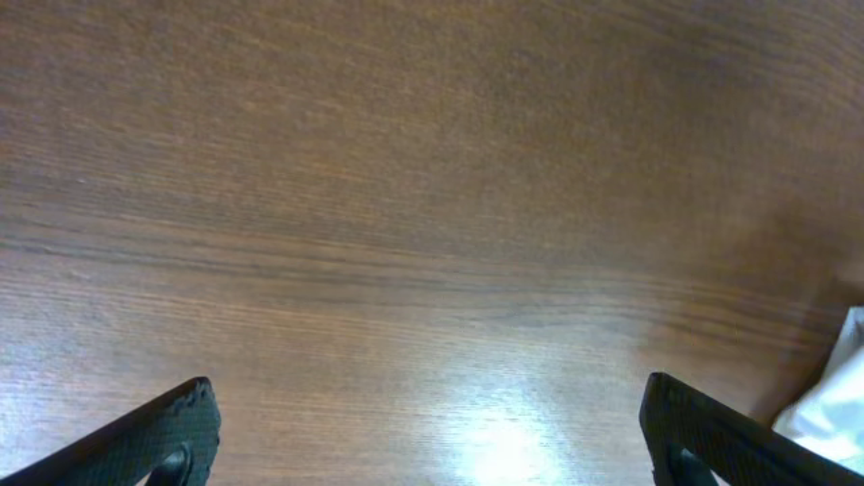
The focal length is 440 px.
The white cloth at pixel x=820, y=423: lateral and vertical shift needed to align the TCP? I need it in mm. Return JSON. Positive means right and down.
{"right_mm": 305, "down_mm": 205}
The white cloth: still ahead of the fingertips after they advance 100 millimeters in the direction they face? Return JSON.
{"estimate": true}
